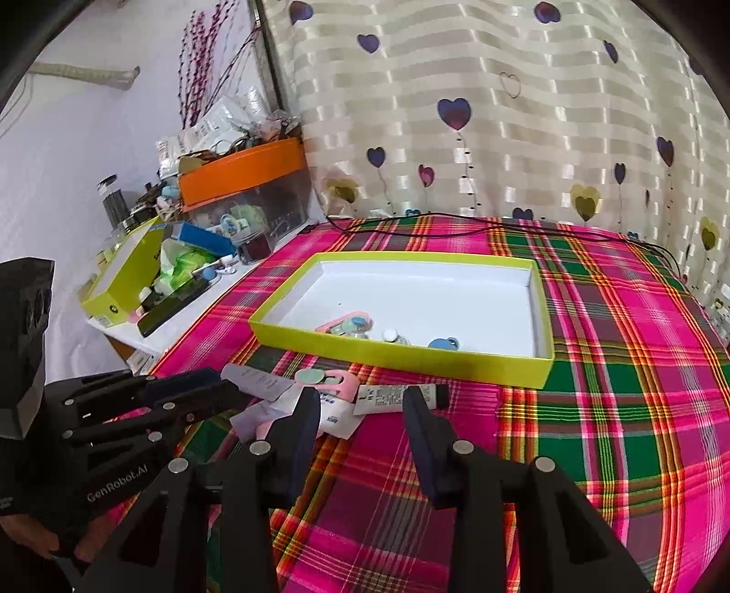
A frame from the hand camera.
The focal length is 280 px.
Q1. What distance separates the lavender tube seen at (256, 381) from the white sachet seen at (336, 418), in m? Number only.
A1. 0.084

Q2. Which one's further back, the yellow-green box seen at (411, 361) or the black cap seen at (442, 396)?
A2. yellow-green box

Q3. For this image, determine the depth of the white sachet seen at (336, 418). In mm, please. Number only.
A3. 194

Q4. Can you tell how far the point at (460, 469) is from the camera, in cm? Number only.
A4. 6.9

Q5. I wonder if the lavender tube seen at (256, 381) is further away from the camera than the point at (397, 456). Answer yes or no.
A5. Yes

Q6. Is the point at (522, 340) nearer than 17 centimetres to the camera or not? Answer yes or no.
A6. No

